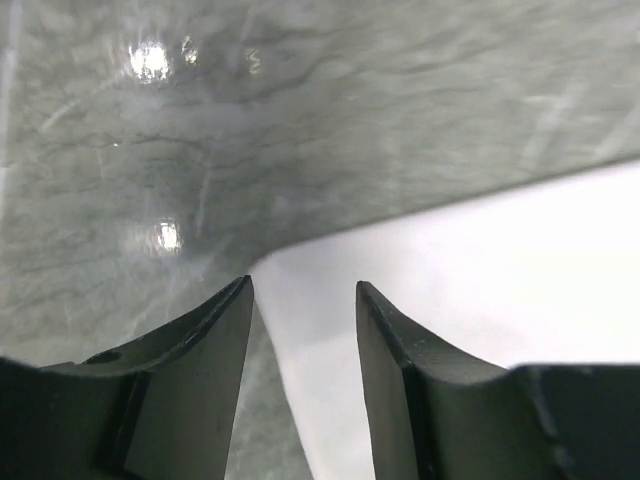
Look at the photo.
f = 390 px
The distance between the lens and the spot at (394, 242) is 20 cm.
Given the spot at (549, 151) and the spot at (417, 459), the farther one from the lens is the spot at (549, 151).
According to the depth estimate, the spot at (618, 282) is 26 cm from the camera.
